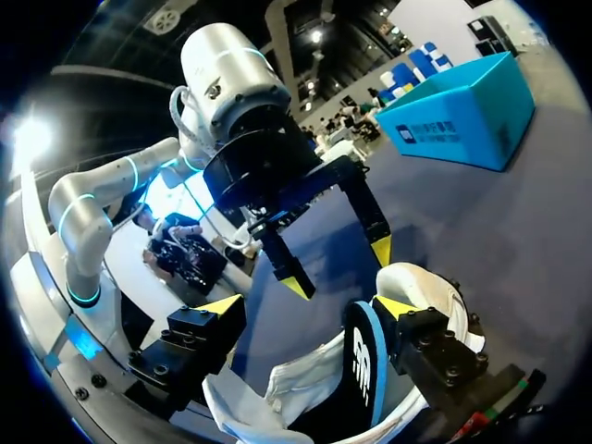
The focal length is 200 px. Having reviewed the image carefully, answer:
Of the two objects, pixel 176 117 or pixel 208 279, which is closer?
pixel 176 117

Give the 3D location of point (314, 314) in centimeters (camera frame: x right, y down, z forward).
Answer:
(0.9, 14.6, 30.6)

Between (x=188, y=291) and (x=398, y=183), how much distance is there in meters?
2.68

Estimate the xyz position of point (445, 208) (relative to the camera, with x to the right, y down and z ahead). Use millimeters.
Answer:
(212, -29, 249)

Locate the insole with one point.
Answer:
(360, 365)

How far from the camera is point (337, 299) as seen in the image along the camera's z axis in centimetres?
29.5

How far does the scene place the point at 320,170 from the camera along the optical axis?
0.15 m

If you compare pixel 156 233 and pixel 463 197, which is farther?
pixel 156 233

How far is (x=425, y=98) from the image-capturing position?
236 mm

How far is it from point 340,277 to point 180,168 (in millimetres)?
526

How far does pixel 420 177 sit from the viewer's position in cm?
36.0

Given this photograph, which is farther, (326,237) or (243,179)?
(326,237)

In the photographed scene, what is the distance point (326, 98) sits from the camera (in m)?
6.12

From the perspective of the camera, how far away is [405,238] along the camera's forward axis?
27.9cm

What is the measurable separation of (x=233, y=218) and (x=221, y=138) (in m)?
4.78

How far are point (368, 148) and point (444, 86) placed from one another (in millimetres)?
3893

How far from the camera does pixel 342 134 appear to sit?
3477 mm

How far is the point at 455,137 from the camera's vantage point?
0.792 ft
